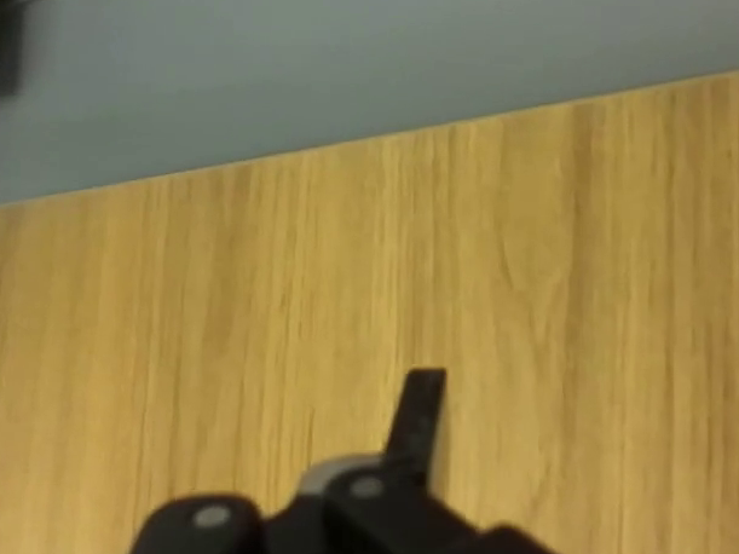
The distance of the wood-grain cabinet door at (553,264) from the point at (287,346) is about 96 millimetres.
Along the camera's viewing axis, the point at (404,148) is 253 millimetres out.
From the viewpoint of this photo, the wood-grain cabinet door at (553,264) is 214 millimetres away.
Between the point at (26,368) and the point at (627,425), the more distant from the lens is the point at (26,368).
